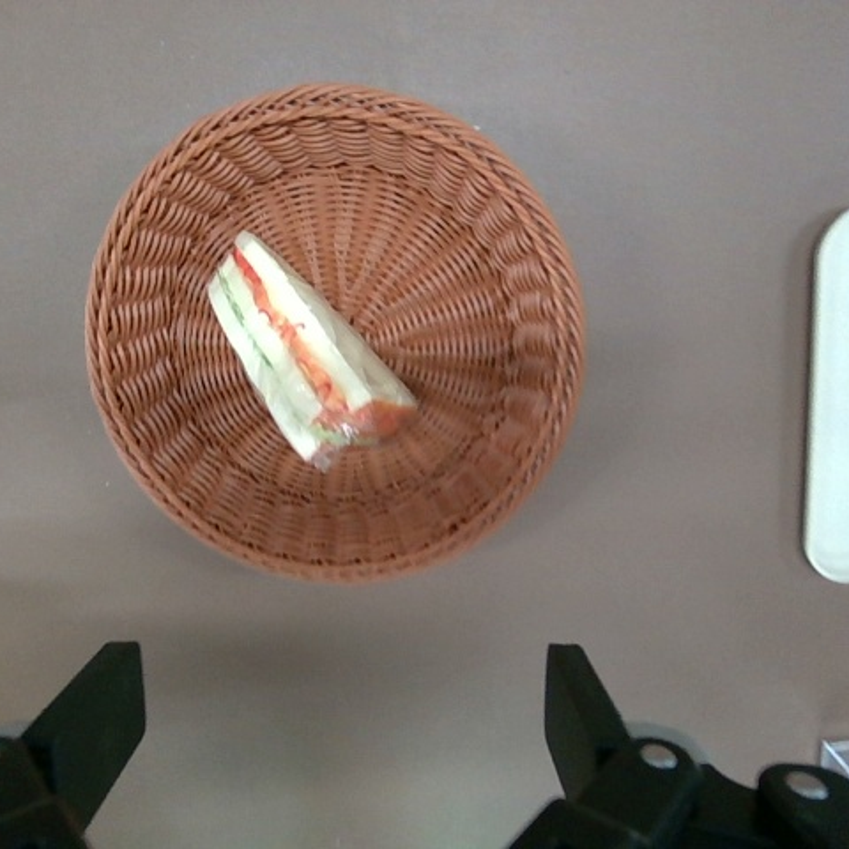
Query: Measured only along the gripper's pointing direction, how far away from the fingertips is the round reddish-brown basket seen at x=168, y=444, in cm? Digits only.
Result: 27.9
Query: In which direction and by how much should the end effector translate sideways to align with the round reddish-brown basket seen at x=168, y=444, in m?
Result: left 0.135
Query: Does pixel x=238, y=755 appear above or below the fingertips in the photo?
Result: below
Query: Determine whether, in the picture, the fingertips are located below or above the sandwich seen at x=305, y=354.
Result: below
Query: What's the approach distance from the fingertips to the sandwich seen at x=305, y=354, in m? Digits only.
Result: 0.202
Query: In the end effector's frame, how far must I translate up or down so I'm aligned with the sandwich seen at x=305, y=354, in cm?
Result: up 6.1
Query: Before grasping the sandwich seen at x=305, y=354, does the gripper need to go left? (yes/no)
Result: yes
